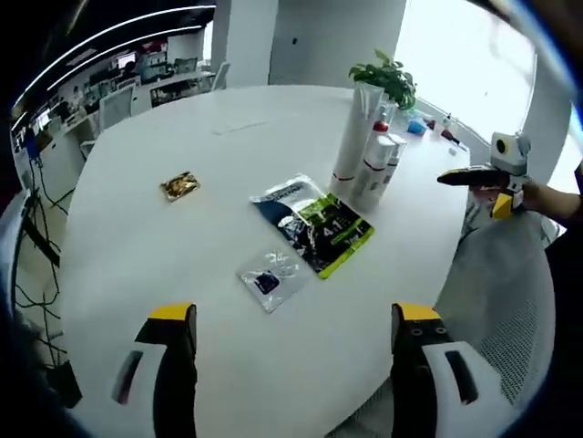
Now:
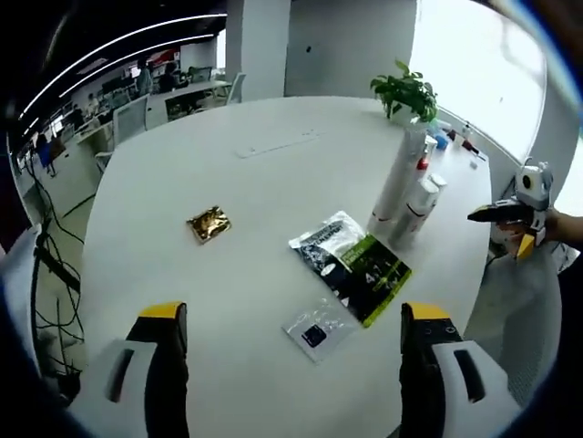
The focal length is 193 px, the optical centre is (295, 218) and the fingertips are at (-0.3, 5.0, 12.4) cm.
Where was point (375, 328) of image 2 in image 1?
[333, 280]
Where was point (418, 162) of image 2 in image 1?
[375, 124]
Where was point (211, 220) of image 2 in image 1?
[182, 182]
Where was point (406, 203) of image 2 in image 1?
[363, 159]
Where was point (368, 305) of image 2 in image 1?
[326, 257]
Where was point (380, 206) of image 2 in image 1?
[339, 166]
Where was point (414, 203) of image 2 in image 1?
[371, 158]
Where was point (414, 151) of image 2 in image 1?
[367, 110]
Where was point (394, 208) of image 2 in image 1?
[354, 168]
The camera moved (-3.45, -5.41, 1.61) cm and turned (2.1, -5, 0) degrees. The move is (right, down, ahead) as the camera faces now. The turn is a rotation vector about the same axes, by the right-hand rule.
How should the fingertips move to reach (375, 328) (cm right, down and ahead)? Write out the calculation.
Same point in image 1: (333, 280)
Lens distortion: too large to triangulate
Depth by eye ~ 19.7 cm
Right of the camera ~ 10.0 cm
Down from the camera ~ 13.5 cm
Offset = (right, down, depth) - fingertips = (10.0, 13.5, 19.7) - (-0.3, 5.0, 12.4) = (10.3, 8.5, 7.3) cm
Between the fingers? no
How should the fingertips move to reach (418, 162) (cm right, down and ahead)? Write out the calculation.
Same point in image 1: (375, 124)
Lens distortion: too large to triangulate
Depth by eye ~ 23.1 cm
Right of the camera ~ 18.0 cm
Down from the camera ~ -8.2 cm
Offset = (right, down, depth) - fingertips = (18.0, -8.2, 23.1) - (-0.3, 5.0, 12.4) = (18.3, -13.2, 10.7) cm
Between the fingers? no
